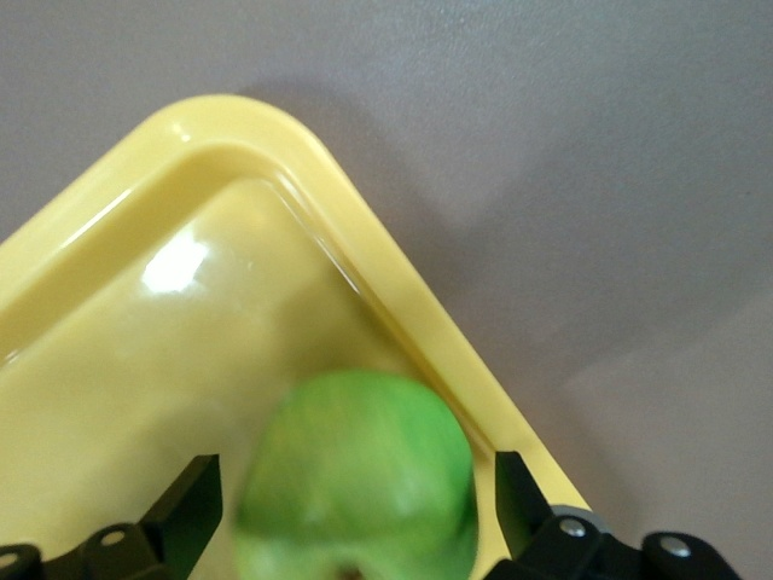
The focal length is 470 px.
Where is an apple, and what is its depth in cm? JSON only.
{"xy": [356, 482], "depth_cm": 12.6}
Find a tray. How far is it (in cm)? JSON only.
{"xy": [145, 337], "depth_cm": 17.4}
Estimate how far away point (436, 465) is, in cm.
13.3
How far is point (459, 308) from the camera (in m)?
0.179
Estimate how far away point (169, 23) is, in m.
0.149
